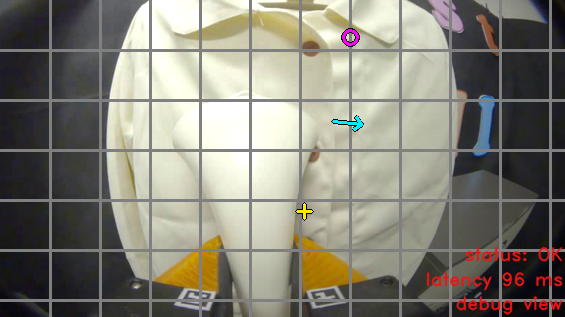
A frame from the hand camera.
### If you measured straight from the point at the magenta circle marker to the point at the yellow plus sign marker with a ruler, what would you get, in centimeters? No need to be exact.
19

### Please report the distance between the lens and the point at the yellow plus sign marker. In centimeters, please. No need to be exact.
20

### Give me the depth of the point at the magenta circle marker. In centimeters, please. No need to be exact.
16

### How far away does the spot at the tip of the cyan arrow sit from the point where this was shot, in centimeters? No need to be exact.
18

